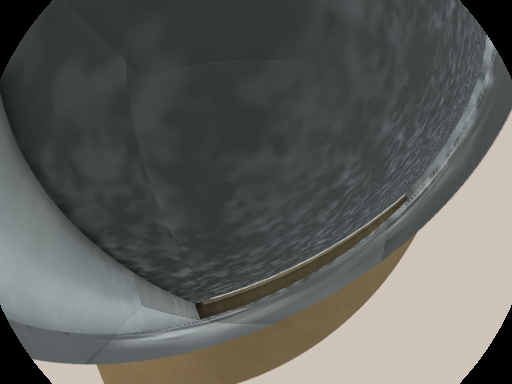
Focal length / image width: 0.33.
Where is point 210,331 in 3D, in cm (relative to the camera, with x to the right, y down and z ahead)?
(-0.9, 2.8, 2.5)

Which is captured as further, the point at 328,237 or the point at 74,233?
the point at 328,237

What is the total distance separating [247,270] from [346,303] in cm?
99.1

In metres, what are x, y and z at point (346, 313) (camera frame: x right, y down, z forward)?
(0.647, 0.868, 0.862)

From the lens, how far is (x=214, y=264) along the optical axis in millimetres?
310

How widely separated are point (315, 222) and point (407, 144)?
0.323 meters

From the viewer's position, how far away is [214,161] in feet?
0.403

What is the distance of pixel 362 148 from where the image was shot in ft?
0.668

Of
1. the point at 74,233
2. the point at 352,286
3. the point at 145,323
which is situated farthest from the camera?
the point at 352,286

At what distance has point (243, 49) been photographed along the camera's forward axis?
68 mm

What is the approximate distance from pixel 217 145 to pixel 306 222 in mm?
279

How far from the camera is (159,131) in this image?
8.5 centimetres

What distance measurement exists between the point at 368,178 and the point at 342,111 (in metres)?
0.255

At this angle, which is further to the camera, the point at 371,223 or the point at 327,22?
the point at 371,223

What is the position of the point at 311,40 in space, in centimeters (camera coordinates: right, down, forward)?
(3.5, -9.7, 7.3)

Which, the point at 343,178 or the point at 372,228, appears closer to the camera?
the point at 343,178

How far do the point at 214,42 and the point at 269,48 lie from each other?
32mm

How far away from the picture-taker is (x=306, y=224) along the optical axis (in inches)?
13.78

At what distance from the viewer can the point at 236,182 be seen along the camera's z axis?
15.2 cm

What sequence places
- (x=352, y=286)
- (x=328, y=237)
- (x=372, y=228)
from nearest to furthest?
(x=328, y=237) < (x=352, y=286) < (x=372, y=228)

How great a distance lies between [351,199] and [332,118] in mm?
304

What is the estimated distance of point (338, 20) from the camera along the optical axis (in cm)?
6.1

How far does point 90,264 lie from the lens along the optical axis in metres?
0.102
